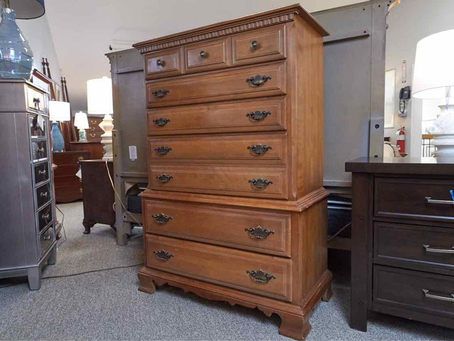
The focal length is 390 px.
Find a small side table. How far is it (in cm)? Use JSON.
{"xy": [97, 194], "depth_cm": 331.7}
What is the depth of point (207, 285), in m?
2.149
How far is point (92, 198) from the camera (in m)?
3.362
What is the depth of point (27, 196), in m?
2.396
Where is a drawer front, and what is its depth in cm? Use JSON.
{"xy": [221, 226], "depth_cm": 209.0}
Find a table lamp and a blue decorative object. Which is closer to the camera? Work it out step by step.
Table lamp: at (102, 108), depth ≈ 331.7 cm
Blue decorative object: at (57, 138), depth ≈ 479.1 cm
Comparison: 331.7 < 479.1
Answer: table lamp
